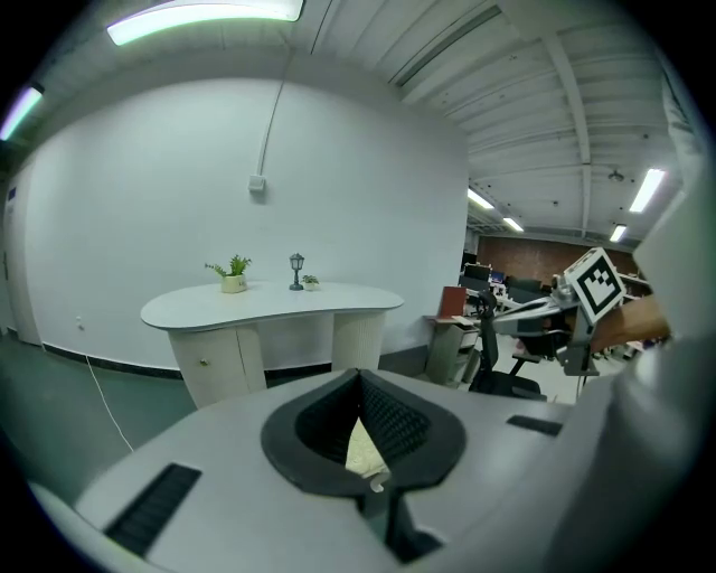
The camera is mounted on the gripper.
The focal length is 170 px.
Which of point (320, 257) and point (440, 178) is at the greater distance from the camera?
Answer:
Point (440, 178)
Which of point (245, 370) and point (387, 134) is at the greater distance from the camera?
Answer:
Point (387, 134)
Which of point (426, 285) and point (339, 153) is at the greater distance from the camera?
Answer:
Point (426, 285)
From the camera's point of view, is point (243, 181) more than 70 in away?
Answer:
No
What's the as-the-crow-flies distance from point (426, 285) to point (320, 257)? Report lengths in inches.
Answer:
About 37.8 in
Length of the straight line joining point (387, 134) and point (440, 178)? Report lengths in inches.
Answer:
About 23.7 in
